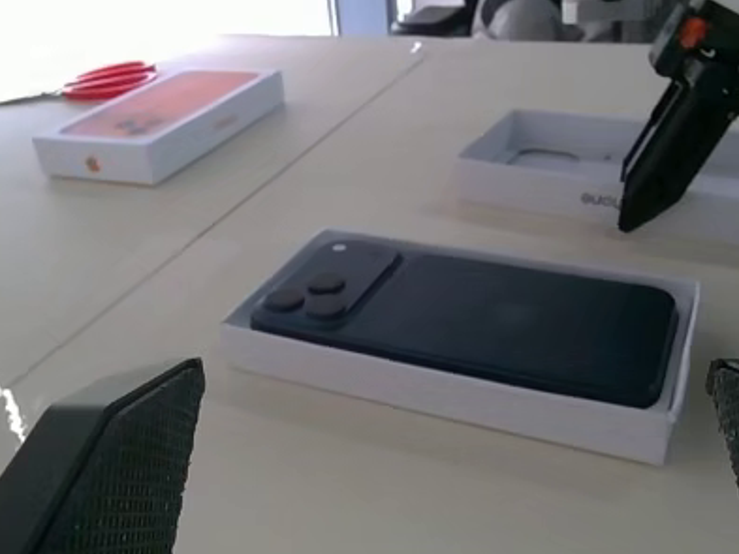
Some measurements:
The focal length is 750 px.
From the camera's point of view, how much farther is the lid @ (726, 213) than the point at (59, 427), in millimeters? Tell me briefly.
The lid @ (726, 213) is farther by 280 mm.

At what distance from the camera does the point at (692, 261) appear, in millimeters? Tell me briefly.
Estimated at 339 mm.

Tell me how much more distant the point at (47, 126) is than the point at (501, 461). In millimeters, please. Tell me briefly.
Something like 358 mm.

Estimate how far the point at (692, 261) lies from the point at (47, 126) in the physical scene. In millimeters, please. Tell me briefly.
Estimated: 492 mm.

what is distance between the lid @ (726, 213) and the point at (657, 322)
In millimeters, please. Tell me briefly.
The distance is about 120 mm.

what depth is the point at (657, 322) at
In millimeters, please. Tell me briefly.
I'd say 264 mm.

From the camera, how far is the point at (439, 256), in millimeters? Tell me briefly.
320 mm, roughly.

